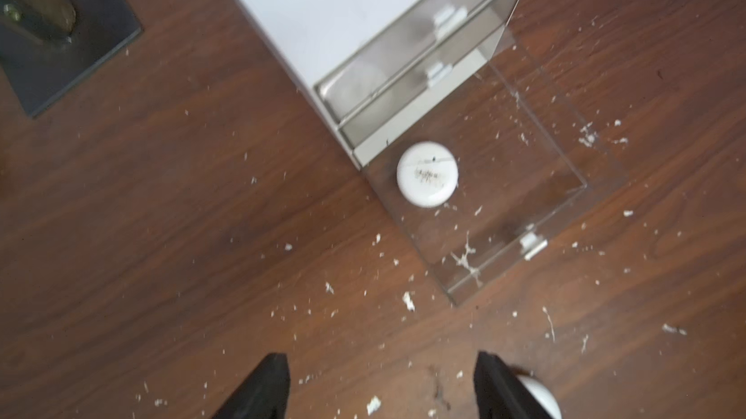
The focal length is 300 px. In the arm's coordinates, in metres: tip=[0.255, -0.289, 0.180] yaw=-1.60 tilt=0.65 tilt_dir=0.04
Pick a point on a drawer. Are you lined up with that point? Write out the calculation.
Drawer: pixel (445, 9)
Spot straight below the gripper: (387, 285)
Error right in the image: about 0.033 m
Error up in the image: about 0.143 m
Image right, in the arm's axes = (cos(yaw), sin(yaw)) = (cos(-1.60), sin(-1.60)) = (-0.029, -1.000)
Image up, in the arm's axes = (-sin(yaw), cos(yaw)) = (1.000, -0.029)
Move = error right * image right + error up * image up = 0.033 * (-0.029, -1.000) + 0.143 * (1.000, -0.029) = (0.142, -0.037) m
Goal = tip + move = (0.255, -0.289) + (0.142, -0.037) = (0.397, -0.326) m
Distance to move = sqrt(0.142^2 + (-0.037)^2) = 0.147 m
Lined up (within 0.02 m)? 0.147 >= 0.02, so no
